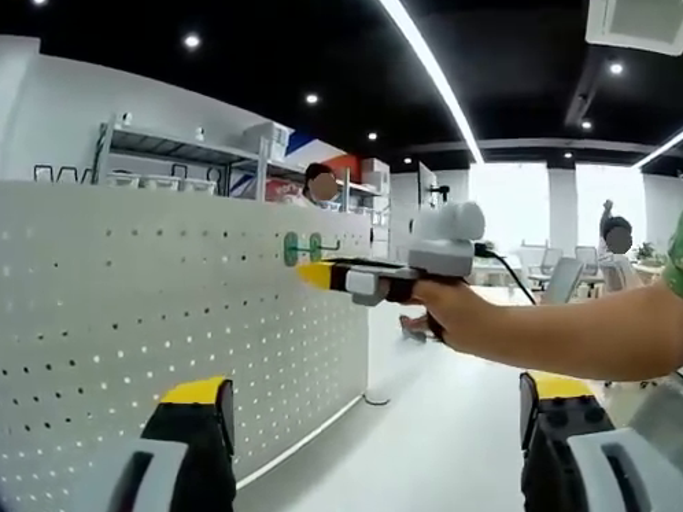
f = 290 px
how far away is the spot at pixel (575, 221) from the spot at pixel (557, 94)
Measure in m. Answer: Approximately 2.891 m.
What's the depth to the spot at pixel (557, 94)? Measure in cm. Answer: Approximately 250.5 cm.
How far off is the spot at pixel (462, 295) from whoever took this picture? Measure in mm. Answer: Approximately 256 mm.
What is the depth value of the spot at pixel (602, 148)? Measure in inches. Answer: Approximately 138.8 in.
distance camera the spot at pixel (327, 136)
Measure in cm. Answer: Approximately 434.1 cm.
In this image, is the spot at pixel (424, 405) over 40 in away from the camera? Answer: No.
